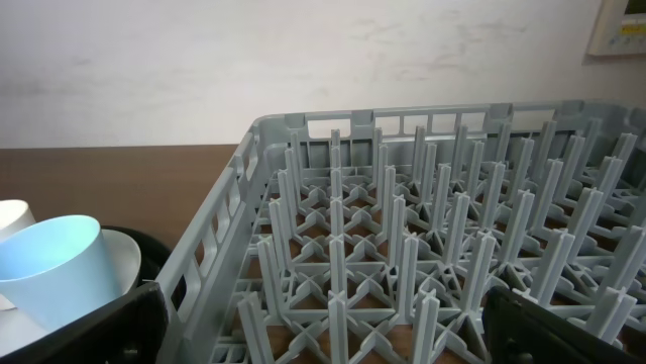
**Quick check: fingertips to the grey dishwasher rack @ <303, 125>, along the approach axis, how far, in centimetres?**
39.0 centimetres

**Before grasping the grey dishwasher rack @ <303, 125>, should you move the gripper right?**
no

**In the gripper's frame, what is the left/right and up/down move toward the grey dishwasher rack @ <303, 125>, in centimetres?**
left 2.7 centimetres / down 5.2 centimetres

